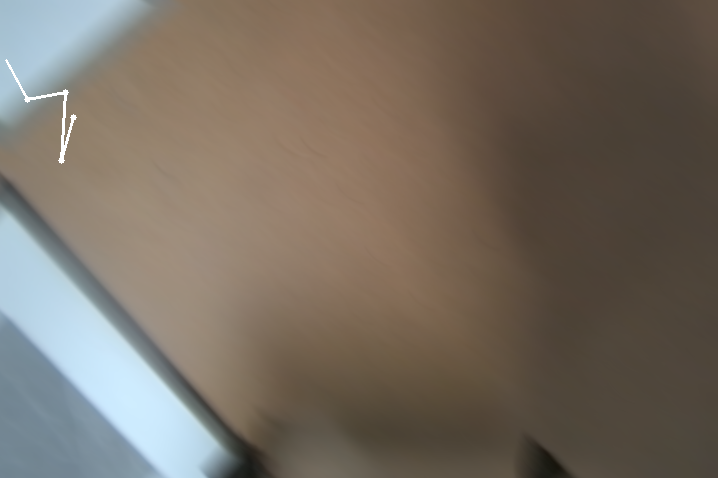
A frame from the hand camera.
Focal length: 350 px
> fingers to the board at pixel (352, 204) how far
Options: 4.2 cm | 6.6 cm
6.6 cm
